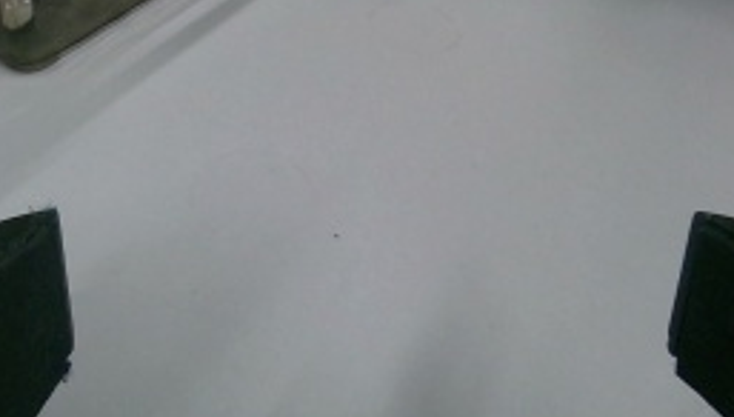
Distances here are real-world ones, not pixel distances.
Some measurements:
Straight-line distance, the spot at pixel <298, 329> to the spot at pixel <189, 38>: 13.2 centimeters.
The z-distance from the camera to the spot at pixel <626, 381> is 17.5 centimeters.
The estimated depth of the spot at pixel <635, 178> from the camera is 23.0 centimeters.
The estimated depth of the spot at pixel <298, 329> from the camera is 16.5 centimeters.
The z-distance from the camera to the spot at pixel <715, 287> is 8.1 centimeters.
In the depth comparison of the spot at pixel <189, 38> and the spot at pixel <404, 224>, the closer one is the spot at pixel <404, 224>.
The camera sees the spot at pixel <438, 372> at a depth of 16.5 centimeters.
